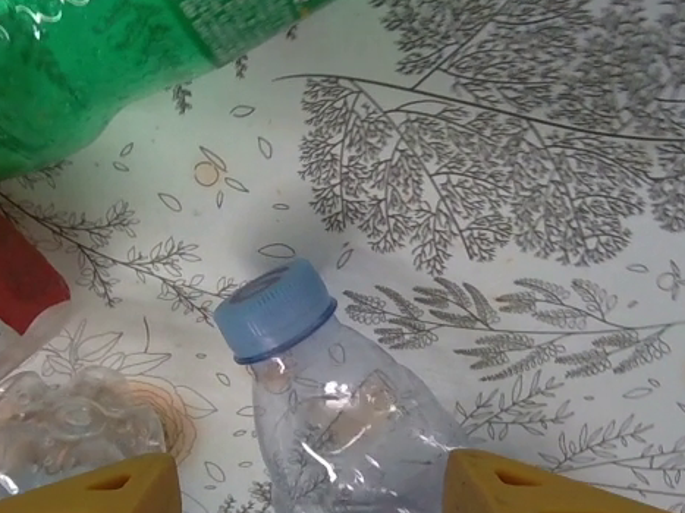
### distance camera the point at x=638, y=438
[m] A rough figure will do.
0.20

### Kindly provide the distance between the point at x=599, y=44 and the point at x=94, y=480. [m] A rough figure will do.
0.17

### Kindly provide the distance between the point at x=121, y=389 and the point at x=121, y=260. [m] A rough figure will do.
0.05

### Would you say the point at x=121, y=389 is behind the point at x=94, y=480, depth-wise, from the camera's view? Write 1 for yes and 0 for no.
1

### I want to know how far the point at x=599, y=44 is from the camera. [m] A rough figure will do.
0.17

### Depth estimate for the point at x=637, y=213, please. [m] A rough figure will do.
0.18

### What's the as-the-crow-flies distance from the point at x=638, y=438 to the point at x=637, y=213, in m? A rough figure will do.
0.08

